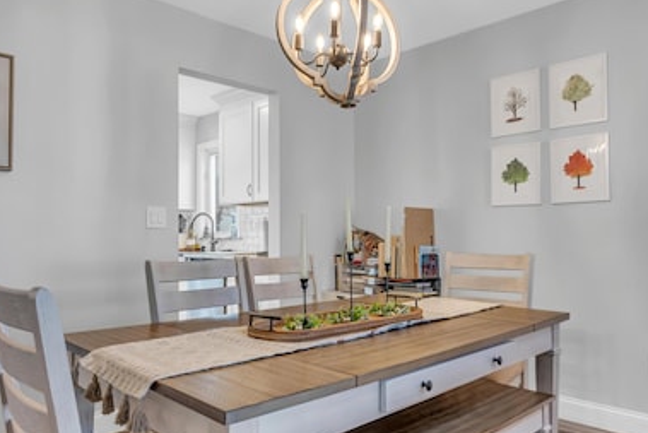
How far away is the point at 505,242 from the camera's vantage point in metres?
3.29

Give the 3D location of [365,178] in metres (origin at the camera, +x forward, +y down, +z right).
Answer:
(4.05, -0.29, 0.31)

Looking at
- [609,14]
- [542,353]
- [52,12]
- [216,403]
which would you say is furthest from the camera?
[609,14]

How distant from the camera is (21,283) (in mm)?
2298

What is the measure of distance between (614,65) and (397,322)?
2.13 m

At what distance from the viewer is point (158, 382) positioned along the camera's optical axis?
106cm

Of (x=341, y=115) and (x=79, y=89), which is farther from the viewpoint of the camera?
(x=341, y=115)

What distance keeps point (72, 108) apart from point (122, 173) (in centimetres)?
41

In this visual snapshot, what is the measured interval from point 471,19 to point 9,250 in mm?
2972

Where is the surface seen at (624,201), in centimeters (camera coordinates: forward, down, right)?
(286, -8, 159)

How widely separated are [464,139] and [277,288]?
1.87m

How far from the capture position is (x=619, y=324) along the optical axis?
2860mm

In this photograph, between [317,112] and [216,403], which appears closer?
[216,403]

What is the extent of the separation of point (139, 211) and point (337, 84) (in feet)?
6.65

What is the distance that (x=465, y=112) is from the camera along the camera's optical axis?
3.51 m

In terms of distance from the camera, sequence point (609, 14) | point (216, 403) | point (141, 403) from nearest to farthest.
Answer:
point (216, 403), point (141, 403), point (609, 14)

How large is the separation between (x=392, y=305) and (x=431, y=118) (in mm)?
2067

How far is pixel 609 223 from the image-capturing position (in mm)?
2909

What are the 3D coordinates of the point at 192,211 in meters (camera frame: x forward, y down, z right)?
(6.00, -0.06, -1.60)

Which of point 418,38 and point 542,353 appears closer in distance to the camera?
point 542,353

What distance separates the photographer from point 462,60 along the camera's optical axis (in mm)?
3532

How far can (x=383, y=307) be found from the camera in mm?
1902

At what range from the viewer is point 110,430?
8.46 ft
